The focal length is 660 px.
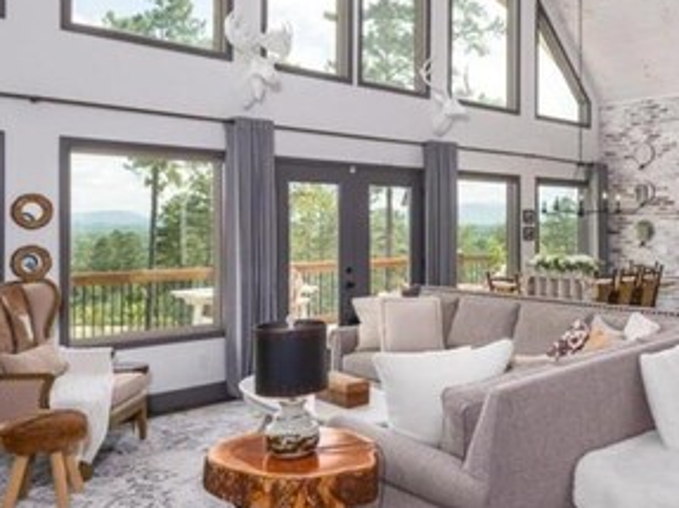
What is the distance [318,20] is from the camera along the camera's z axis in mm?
6906

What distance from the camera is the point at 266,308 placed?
631 centimetres

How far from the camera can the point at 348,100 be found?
22.9ft

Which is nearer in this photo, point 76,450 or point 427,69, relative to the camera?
point 76,450

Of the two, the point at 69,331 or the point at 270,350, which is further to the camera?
the point at 69,331

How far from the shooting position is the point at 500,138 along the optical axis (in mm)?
8367

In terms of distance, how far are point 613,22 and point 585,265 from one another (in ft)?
12.4

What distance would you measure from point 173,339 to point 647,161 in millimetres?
6595

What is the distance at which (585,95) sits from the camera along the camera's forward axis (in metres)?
9.25

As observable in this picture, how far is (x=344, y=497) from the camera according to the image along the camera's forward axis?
7.75 ft

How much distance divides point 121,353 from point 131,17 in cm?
277

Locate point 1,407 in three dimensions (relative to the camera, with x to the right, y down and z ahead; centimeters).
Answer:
(-195, 90, 452)

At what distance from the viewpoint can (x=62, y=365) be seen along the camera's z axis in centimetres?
486

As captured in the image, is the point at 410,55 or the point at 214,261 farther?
the point at 410,55

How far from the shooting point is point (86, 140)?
5.63 metres

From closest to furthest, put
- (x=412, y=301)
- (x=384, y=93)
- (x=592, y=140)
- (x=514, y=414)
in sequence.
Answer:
1. (x=514, y=414)
2. (x=412, y=301)
3. (x=384, y=93)
4. (x=592, y=140)

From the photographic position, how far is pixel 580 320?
469cm

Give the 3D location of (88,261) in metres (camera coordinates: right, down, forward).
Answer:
(-1.94, 0.04, 5.87)

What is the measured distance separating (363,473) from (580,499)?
0.95m

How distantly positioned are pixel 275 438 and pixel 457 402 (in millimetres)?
685

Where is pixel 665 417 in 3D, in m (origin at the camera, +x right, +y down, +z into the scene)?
(1.47, 0.74, 2.79)

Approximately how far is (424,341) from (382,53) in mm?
3464

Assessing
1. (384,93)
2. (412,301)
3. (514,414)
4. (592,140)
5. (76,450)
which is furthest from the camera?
(592,140)
